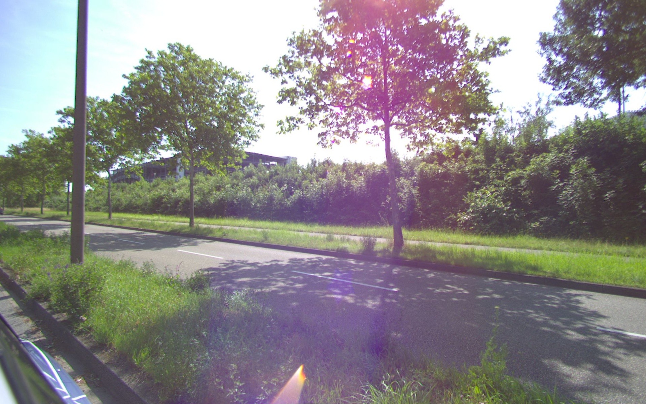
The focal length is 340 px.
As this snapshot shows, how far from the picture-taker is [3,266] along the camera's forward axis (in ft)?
23.7

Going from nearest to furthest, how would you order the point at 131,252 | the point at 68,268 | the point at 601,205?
the point at 68,268 → the point at 131,252 → the point at 601,205

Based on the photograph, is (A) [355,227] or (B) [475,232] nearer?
(B) [475,232]

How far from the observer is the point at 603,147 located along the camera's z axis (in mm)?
19733

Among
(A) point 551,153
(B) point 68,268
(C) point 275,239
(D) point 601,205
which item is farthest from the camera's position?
(A) point 551,153

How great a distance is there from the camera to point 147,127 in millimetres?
18814

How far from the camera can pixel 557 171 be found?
1870 centimetres

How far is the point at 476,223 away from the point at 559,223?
4146mm

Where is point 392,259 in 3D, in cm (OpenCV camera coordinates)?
(221, 168, 1000)

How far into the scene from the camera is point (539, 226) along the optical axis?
59.8 ft

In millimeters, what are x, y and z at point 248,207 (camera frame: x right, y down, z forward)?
(-7319, 698, 35365)

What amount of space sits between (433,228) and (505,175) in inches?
251

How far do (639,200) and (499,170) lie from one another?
763 cm

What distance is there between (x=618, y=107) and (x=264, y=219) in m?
27.0

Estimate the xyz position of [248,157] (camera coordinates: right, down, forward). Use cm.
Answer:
(-498, -304, 2403)

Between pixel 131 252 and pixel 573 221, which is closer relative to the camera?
pixel 131 252

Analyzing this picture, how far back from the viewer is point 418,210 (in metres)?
22.8

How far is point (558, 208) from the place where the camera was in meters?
18.7

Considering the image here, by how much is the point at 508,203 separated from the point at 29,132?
207ft

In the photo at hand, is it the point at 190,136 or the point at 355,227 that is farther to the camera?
the point at 355,227

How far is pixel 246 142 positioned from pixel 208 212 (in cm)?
1818

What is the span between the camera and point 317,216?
2757 centimetres

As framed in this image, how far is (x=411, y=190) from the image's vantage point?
76.1 ft
